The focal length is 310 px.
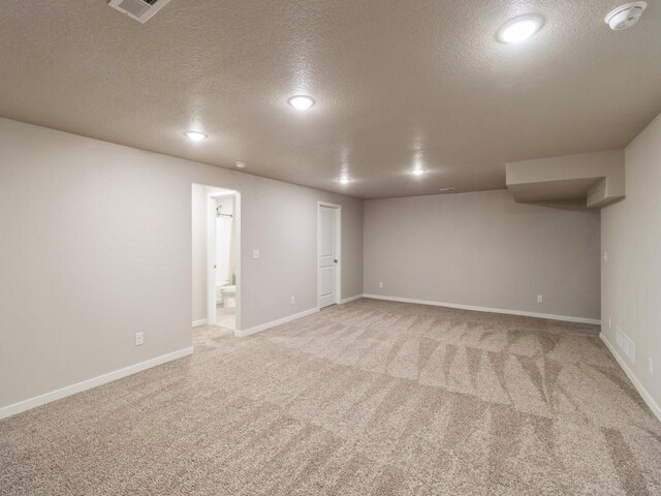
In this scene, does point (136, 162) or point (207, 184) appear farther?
point (207, 184)

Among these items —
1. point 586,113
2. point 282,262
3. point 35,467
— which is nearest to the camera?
point 35,467

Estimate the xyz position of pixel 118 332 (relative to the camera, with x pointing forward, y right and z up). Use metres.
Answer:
(3.16, -2.19, -0.87)

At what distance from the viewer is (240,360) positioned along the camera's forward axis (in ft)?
11.8

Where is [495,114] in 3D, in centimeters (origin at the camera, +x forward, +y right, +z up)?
(239, 128, 104)

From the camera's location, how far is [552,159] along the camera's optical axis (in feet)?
12.1

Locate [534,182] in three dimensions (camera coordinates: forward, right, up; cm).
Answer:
(381, 253, 81)

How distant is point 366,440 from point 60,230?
10.3 ft

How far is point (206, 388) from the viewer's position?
292cm

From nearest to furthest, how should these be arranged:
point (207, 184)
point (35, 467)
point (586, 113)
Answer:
point (35, 467) < point (586, 113) < point (207, 184)

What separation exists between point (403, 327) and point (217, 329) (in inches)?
116

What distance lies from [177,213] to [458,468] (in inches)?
143

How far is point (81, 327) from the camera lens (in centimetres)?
290

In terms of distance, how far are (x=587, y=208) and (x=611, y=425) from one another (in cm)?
402

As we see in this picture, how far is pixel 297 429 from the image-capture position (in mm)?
2281

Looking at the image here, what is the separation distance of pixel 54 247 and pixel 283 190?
3101 millimetres

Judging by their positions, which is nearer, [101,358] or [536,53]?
[536,53]

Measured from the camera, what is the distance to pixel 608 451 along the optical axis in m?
2.04

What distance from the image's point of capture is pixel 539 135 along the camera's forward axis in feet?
9.47

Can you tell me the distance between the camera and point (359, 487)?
174cm

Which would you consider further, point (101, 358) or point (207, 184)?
point (207, 184)

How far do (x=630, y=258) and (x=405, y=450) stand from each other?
2.98 metres

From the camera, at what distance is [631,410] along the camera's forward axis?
8.23ft
